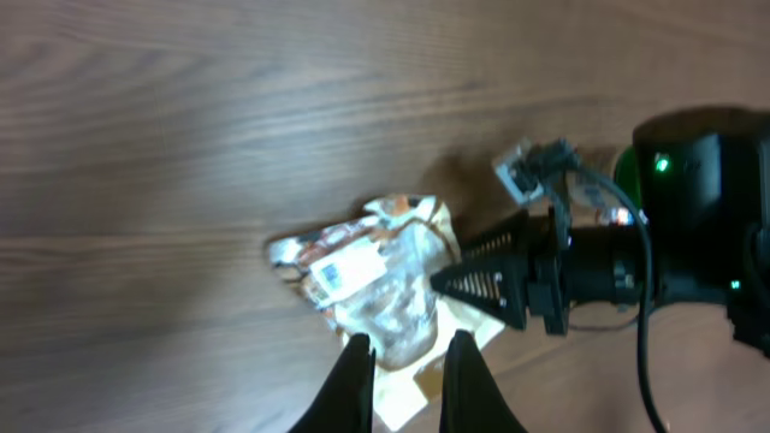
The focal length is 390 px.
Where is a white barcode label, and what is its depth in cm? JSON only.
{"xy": [351, 266], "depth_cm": 29.8}
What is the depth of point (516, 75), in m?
0.38
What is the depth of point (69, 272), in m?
0.26
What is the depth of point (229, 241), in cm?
29.7
